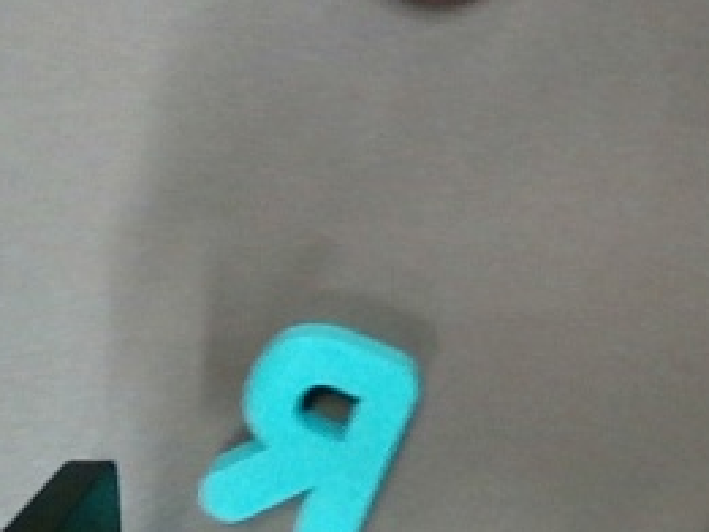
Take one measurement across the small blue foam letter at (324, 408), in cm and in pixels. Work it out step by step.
Actual size ≈ 2.9 cm
Edge pixels: (285, 500), (356, 336)
Size in pixels = √((356 - 285)² + (500 - 336)²) = 179 px
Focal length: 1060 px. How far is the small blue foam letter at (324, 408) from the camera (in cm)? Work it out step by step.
Depth = focal length · actual size / size in pixels = 1060 · 2.9 / 179 = 17.2 cm
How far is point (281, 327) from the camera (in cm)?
17.1
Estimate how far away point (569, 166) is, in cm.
17.1
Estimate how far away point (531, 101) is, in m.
0.170
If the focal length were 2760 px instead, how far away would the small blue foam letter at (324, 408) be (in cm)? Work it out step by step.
Depth = focal length · actual size / size in pixels = 2760 · 2.9 / 179 = 44.7 cm
